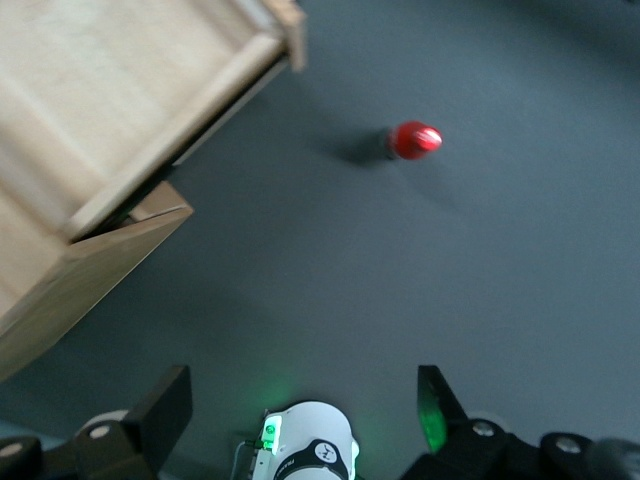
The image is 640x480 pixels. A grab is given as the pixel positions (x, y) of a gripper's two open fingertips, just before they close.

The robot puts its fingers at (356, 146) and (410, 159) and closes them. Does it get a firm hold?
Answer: No

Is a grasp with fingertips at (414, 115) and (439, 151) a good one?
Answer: Yes

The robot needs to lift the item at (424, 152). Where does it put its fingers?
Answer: [[414, 109], [421, 171]]

